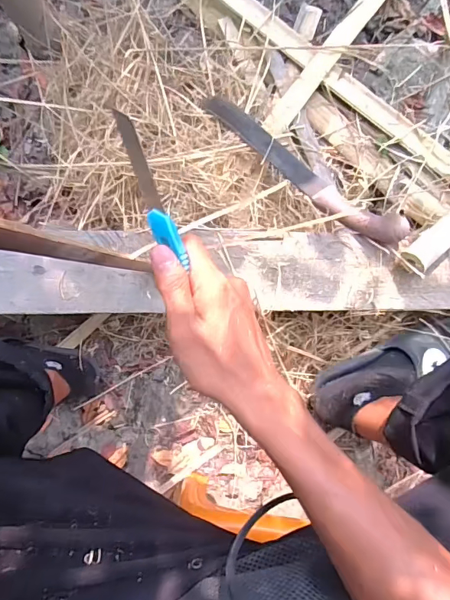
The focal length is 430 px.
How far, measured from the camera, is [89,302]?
1.892 ft

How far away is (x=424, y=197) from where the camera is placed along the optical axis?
2.265ft

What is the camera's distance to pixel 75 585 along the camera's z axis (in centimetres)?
31.3

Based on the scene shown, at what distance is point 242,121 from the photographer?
702 millimetres

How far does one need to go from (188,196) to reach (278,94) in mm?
264

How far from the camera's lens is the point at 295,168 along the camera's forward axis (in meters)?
0.647

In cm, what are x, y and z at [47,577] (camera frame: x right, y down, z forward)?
(-12.7, 19.9, 30.7)

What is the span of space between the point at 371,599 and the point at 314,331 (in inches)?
17.42

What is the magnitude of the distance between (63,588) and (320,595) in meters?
0.184

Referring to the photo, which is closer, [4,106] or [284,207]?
[284,207]

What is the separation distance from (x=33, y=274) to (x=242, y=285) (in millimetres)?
383

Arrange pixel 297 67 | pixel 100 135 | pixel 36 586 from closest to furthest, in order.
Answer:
1. pixel 36 586
2. pixel 100 135
3. pixel 297 67

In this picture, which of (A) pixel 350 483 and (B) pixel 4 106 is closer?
(A) pixel 350 483

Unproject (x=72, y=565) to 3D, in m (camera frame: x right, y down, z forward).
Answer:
(-0.112, 0.196, 0.316)

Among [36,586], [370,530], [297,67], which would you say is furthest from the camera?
[297,67]

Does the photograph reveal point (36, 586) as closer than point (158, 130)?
Yes

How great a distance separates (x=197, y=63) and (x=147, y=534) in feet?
2.335

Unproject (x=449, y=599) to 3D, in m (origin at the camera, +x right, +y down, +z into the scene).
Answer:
(0.127, 0.169, 0.237)

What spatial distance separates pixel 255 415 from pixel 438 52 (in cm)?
76.7

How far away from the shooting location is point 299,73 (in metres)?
0.727

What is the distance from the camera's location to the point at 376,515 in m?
0.257

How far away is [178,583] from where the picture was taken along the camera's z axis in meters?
0.346

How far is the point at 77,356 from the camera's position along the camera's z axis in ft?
2.273
